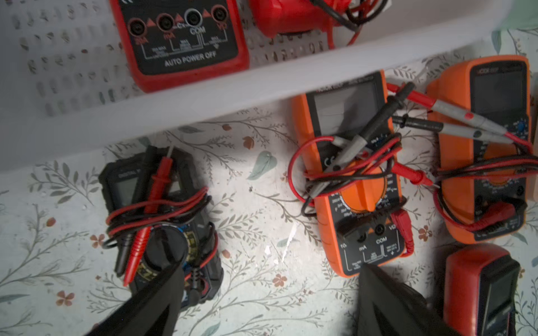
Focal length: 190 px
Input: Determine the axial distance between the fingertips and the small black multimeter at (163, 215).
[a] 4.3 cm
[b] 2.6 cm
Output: [a] 4.3 cm
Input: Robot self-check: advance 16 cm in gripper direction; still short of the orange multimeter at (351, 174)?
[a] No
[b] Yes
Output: [a] No
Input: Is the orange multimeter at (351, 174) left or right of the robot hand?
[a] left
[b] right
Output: [b] right
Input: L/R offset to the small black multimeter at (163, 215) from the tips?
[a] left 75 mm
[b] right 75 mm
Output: [a] left 75 mm
